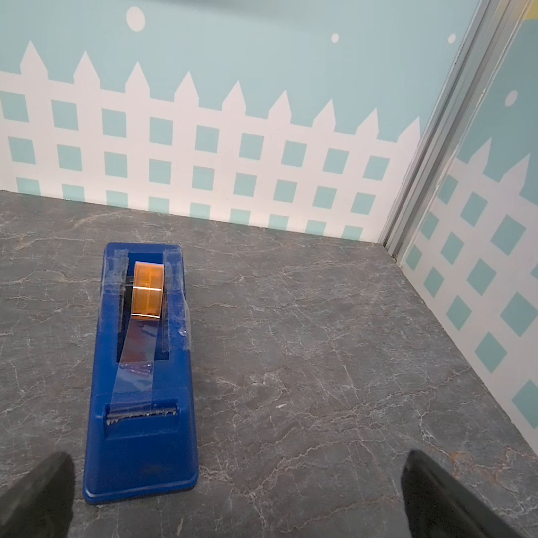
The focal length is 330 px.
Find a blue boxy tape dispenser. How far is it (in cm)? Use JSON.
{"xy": [141, 425], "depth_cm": 16.6}
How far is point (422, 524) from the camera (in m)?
0.085
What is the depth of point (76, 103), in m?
0.424
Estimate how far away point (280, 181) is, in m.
0.486
